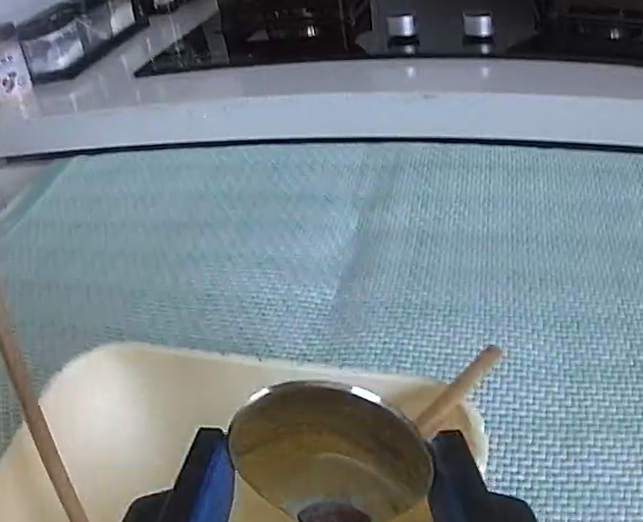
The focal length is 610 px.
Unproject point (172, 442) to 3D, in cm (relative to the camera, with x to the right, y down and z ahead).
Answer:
(-6.0, 7.2, 22.9)

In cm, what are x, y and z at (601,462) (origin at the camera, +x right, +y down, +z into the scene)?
(15.0, 10.7, 28.6)

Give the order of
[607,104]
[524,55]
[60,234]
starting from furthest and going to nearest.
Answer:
1. [524,55]
2. [60,234]
3. [607,104]

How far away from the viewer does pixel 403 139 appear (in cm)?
58.2

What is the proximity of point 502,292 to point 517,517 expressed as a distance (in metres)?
0.332

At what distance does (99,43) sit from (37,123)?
23.7 cm

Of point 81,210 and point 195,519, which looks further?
point 81,210

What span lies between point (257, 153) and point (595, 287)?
0.355 m

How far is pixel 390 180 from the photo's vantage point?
53.3 cm

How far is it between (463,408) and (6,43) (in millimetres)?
769

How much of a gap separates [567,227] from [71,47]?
0.706 metres

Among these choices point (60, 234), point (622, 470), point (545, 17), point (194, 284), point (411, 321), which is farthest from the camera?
point (545, 17)

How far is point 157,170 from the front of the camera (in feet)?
2.011

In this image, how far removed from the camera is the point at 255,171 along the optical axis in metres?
0.578

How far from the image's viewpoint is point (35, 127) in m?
0.680

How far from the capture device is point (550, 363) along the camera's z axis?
13.67 inches

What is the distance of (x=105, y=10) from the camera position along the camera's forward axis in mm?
852

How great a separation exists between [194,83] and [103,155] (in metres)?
0.137

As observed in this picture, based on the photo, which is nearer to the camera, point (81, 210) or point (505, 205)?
point (505, 205)

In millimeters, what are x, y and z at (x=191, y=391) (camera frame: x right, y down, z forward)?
(-49, 49, 220)

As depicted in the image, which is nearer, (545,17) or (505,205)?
(505,205)

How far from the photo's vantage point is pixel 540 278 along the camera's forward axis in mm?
409

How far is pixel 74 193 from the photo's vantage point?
0.609 metres
